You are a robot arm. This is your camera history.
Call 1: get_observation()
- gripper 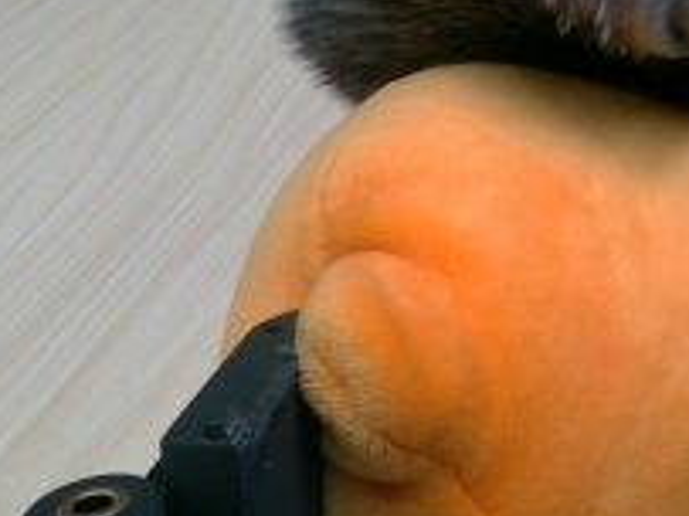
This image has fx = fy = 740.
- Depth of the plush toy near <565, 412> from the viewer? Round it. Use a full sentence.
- Relative to the camera, the plush toy near <565, 412> sits at a depth of 0.08 m.
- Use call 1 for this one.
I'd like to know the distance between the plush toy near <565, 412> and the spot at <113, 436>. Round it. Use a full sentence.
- The spot at <113, 436> lies at a distance from the plush toy near <565, 412> of about 0.18 m.
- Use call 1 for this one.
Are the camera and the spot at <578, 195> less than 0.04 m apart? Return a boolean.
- False
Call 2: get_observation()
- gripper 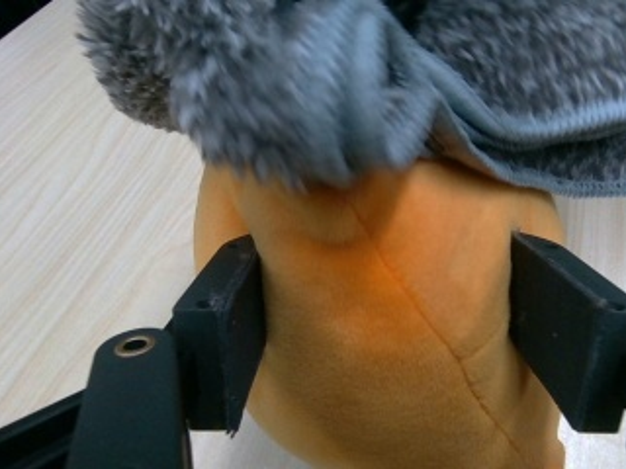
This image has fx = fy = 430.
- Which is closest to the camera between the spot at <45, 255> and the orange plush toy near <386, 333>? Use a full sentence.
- Between the spot at <45, 255> and the orange plush toy near <386, 333>, the one closer to the camera is the orange plush toy near <386, 333>.
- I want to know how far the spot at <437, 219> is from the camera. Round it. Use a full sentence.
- The spot at <437, 219> lies at roughly 0.08 m from the camera.
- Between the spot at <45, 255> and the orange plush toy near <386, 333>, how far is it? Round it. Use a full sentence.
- A string stretched from the orange plush toy near <386, 333> to the spot at <45, 255> would measure 0.25 m.
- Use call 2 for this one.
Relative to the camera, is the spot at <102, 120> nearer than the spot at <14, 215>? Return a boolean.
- False
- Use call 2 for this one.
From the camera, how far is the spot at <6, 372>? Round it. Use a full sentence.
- The distance between the lens and the spot at <6, 372> is 0.22 m.
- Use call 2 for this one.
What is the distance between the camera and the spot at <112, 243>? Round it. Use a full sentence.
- The camera's distance to the spot at <112, 243> comes out to 0.25 m.
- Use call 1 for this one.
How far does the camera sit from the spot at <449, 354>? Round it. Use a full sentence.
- The depth of the spot at <449, 354> is 0.08 m.
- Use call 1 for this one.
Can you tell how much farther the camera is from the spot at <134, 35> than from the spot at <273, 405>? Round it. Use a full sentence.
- The depth of the spot at <134, 35> exceeds that of the spot at <273, 405> by 0.32 m.
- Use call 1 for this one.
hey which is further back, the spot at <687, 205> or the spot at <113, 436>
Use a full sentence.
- Of the spot at <687, 205> and the spot at <113, 436>, the one farther from the camera is the spot at <113, 436>.
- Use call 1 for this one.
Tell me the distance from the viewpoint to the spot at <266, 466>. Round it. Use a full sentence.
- Relative to the camera, the spot at <266, 466> sits at a depth of 0.07 m.
